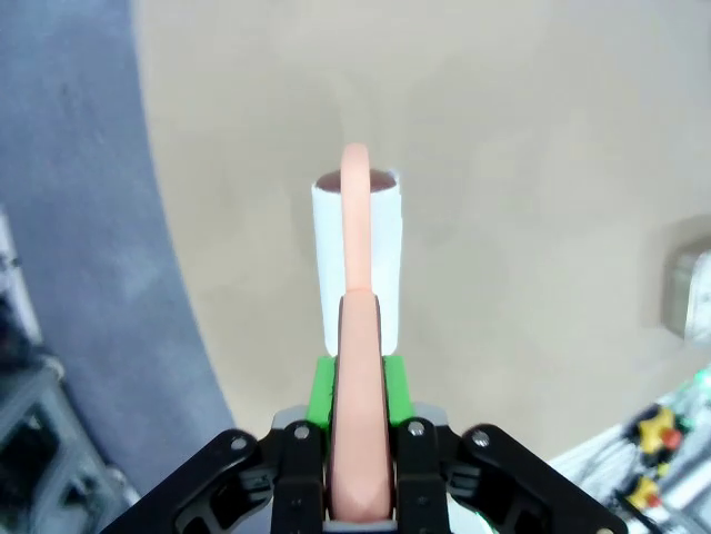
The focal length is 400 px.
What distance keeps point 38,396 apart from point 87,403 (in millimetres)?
183

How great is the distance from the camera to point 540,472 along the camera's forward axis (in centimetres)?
8.5

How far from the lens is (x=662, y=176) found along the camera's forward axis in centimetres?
37.0

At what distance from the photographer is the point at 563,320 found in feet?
1.262

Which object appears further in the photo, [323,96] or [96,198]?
[96,198]

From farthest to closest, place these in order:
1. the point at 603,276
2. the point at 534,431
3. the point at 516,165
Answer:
the point at 534,431 → the point at 603,276 → the point at 516,165

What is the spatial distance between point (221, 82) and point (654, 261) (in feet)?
1.637

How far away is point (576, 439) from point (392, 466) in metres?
0.465

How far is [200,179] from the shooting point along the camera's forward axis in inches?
11.38

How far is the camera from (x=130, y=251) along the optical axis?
974 millimetres

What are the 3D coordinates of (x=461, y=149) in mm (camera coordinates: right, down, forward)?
(90, -103, 321)

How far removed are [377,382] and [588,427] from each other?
463 millimetres

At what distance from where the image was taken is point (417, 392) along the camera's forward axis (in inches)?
14.63

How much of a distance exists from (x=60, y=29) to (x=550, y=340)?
131.9 centimetres

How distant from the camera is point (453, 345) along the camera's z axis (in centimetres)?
36.6

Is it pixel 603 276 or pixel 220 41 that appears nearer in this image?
pixel 220 41

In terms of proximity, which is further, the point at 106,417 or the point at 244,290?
the point at 106,417

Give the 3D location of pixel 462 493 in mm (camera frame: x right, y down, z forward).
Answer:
(30, 62, 99)

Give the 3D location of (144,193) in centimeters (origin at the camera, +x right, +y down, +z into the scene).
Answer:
(-55.1, -21.0, 94.8)

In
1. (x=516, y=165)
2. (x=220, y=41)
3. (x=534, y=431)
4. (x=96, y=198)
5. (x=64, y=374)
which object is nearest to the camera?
(x=220, y=41)

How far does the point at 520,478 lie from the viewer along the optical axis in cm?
8.4

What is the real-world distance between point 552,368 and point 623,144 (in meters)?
0.257

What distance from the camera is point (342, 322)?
0.149 meters
